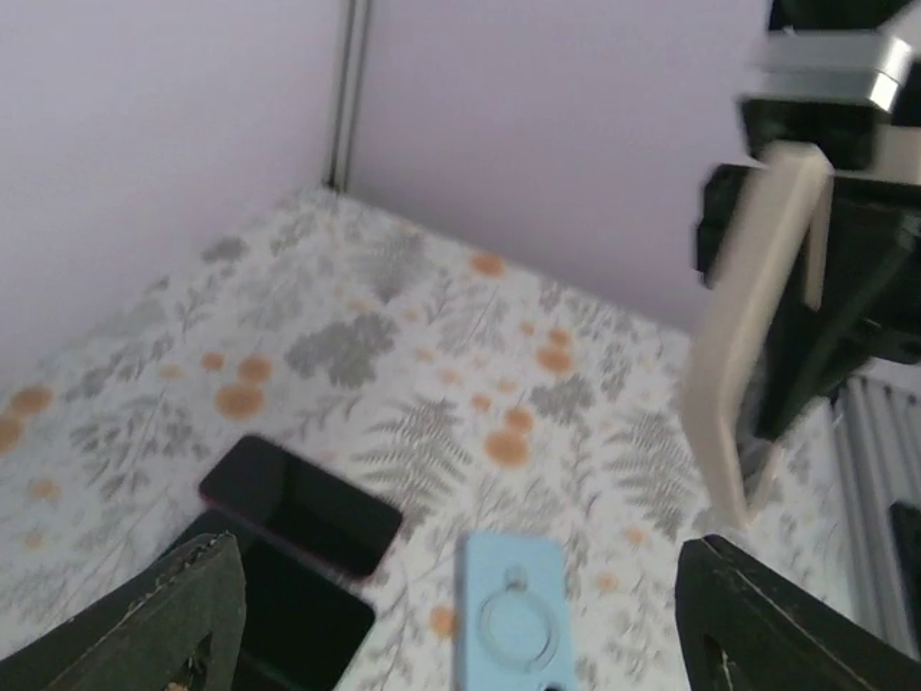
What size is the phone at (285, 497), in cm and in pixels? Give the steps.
True span ≈ 14.3 cm
Endpoints: (219, 463), (385, 550)
Span in pixels = √((385 - 219)² + (550 - 463)²) = 187 px
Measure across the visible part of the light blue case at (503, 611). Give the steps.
True span ≈ 7.9 cm
Endpoints: (459, 611), (567, 611)
Span in pixels = 567 - 459 = 108 px
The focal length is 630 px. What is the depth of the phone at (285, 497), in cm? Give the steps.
Depth = focal length · true span / span in pixels = 630 · 14.3 / 187 = 48.2 cm
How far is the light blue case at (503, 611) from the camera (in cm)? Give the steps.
Depth = focal length · true span / span in pixels = 630 · 7.9 / 108 = 46.1 cm
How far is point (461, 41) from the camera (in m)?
0.73
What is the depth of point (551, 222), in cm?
81.2
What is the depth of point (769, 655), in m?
0.07
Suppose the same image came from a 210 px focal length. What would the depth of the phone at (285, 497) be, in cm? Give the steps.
Depth = focal length · true span / span in pixels = 210 · 14.3 / 187 = 16.1 cm
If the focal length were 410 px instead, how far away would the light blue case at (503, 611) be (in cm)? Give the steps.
Depth = focal length · true span / span in pixels = 410 · 7.9 / 108 = 30.0 cm
